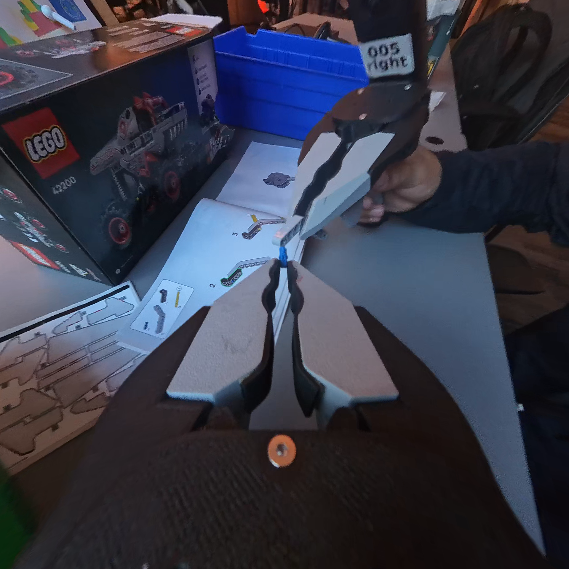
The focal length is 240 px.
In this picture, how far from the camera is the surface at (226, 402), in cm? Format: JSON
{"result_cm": 6.5}

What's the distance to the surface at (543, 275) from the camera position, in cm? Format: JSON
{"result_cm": 136.0}

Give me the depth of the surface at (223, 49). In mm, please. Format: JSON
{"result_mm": 441}

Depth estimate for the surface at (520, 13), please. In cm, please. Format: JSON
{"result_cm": 79.6}

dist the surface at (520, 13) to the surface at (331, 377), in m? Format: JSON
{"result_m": 1.412}

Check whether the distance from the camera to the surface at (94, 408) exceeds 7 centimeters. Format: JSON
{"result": true}

